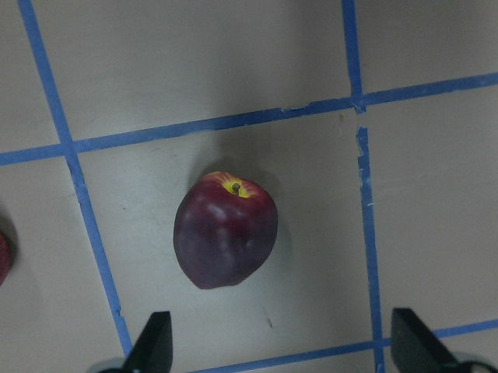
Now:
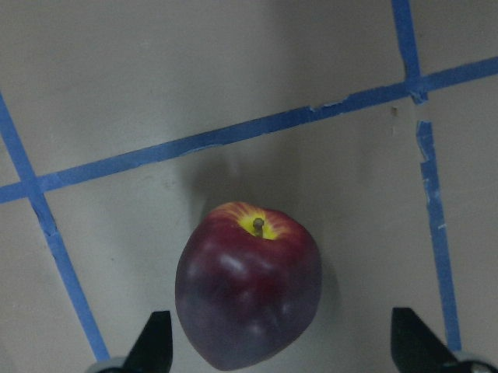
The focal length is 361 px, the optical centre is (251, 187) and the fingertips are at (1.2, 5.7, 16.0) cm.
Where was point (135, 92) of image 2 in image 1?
[154, 85]
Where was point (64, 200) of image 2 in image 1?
[92, 160]
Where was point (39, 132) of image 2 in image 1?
[78, 108]
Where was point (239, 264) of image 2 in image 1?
[220, 210]
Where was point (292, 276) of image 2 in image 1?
[256, 222]
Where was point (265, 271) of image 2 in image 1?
[238, 217]
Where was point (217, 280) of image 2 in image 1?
[204, 220]
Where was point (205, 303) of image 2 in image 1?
[195, 236]
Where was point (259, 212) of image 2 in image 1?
[237, 180]
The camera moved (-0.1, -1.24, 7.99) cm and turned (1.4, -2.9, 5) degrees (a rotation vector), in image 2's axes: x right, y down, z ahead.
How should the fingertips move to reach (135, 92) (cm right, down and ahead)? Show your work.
In image 1: (154, 85)
Lens distortion: small
Corrected for the turn = (154, 85) rotated by (-1.4, 2.9, -5) degrees = (166, 104)
Shift in x = 166 - 135 = 31 px
Pixels from centre = 166 - 251 = -85 px
Depth = (focal length · move right - pixels from centre · move ahead) / shift = (361 · (-0.1) - (-85) · 7.99) / 31 = (-36.1 - (-679.15)) / 31 = 643.05 / 31 = 20.7 cm
Right of the camera = (x - centre x) · depth / focal length = (135 - 251) · 20.7 / 361 = -6.7 cm
Down from the camera = (y - centre y) · depth / focal length = (92 - 187) · 20.7 / 361 = -5.4 cm
From the fingertips = (right, down, depth) - fingertips = (-6.7, -5.4, 20.7) - (1.2, 5.7, 16.0) = (-7.9, -11.1, 4.7) cm
Between the fingers? no
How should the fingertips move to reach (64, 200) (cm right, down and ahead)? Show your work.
In image 1: (92, 160)
Lens distortion: small
Corrected for the turn = (92, 160) rotated by (-1.4, 2.9, -5) degrees = (112, 182)
Shift in x = 112 - 64 = 48 px
Pixels from centre = 112 - 251 = -139 px
Depth = (focal length · move right - pixels from centre · move ahead) / shift = (361 · (-0.1) - (-139) · 7.99) / 48 = (-36.1 - (-1110.61)) / 48 = 1074.51 / 48 = 22.4 cm
Right of the camera = (x - centre x) · depth / focal length = (64 - 251) · 22.4 / 361 = -11.6 cm
Down from the camera = (y - centre y) · depth / focal length = (200 - 187) · 22.4 / 361 = 0.8 cm
From the fingertips = (right, down, depth) - fingertips = (-11.6, 0.8, 22.4) - (1.2, 5.7, 16.0) = (-12.8, -4.9, 6.4) cm
Between the fingers? no
